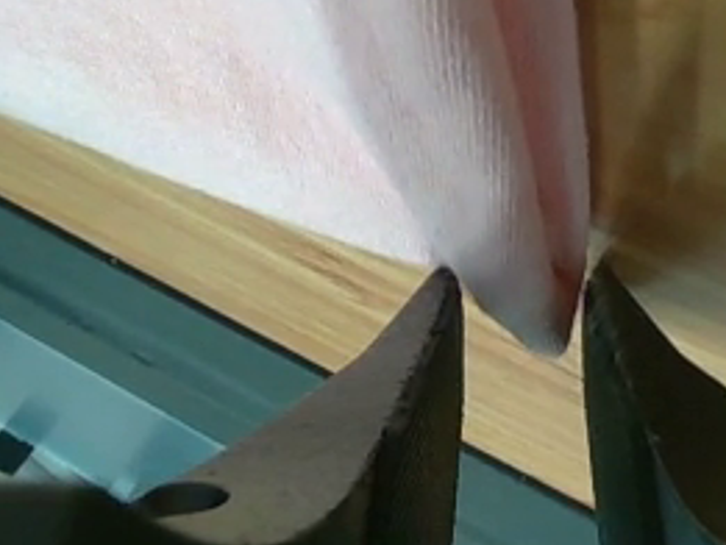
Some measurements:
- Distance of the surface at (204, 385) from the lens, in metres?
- 0.326 metres
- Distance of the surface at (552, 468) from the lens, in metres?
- 0.228 metres
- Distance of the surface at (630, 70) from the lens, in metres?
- 0.104 metres
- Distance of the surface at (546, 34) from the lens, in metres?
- 0.101 metres
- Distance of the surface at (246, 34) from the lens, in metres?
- 0.139 metres
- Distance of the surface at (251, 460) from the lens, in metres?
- 0.089 metres
